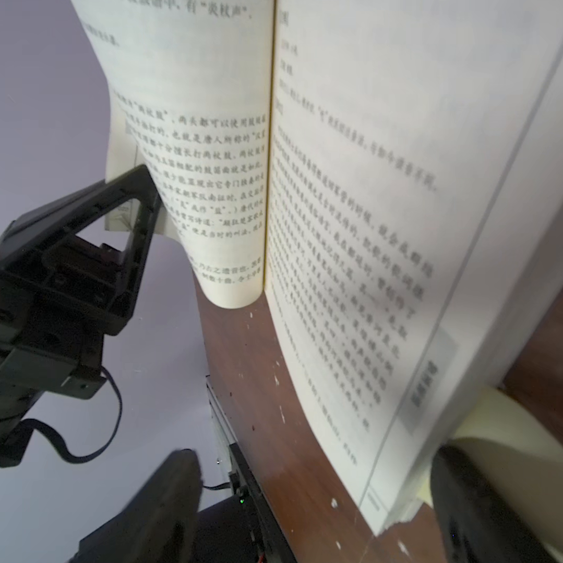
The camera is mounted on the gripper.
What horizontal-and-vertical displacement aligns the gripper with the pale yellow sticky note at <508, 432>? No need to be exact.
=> 0.04 meters right; 0.02 meters up.
